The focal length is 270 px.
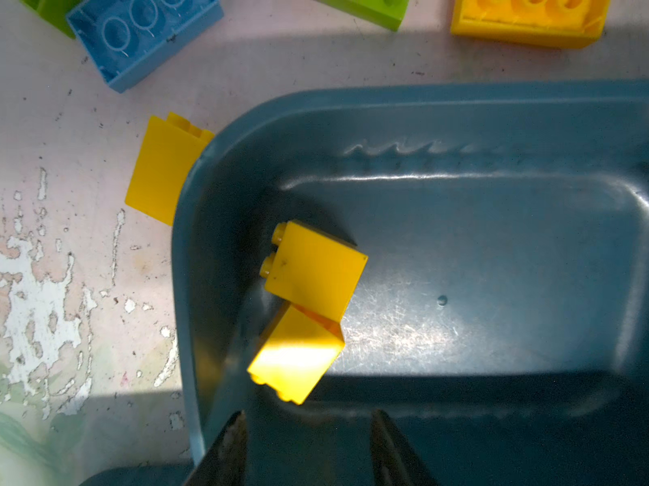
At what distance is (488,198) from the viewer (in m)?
0.152

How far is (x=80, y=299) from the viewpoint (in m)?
0.153

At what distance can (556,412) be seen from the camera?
168 mm

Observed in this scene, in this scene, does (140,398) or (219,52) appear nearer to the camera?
(219,52)

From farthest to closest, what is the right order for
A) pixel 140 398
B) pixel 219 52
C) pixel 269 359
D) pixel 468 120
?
1. pixel 140 398
2. pixel 219 52
3. pixel 269 359
4. pixel 468 120

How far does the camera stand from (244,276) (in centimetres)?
14.5

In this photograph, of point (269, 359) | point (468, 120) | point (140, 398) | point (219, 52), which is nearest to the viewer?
point (468, 120)

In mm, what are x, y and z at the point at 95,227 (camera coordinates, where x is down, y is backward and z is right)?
(-8, -148, -130)

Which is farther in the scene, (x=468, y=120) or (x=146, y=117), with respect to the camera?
(x=146, y=117)

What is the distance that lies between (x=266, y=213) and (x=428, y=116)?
0.088m

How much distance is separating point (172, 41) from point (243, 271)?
0.355 feet

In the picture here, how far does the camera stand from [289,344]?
12.0cm

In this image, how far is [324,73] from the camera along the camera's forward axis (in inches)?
5.66

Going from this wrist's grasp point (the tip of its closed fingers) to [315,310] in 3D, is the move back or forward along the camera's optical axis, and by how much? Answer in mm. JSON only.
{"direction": "forward", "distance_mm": 33}

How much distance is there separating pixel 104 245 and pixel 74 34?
94 mm

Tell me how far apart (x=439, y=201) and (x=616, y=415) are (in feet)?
0.497

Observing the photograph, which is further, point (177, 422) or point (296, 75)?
point (177, 422)

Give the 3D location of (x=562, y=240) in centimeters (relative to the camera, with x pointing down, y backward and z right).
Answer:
(-0.1, -15.8, 12.9)

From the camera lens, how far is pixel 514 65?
0.148 metres

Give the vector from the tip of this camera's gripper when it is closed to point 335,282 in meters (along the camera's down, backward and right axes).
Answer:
(-0.041, -0.032, 0.011)

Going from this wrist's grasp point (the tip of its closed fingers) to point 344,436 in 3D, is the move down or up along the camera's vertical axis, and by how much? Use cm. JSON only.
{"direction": "down", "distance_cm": 4.9}

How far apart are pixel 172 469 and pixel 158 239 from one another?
142mm

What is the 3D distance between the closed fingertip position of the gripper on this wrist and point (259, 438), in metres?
0.070

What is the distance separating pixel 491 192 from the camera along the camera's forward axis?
151 millimetres

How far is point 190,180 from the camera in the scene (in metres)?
0.083

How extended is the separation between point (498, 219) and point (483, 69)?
0.071 metres

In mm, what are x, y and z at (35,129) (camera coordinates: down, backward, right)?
(-56, -140, -154)
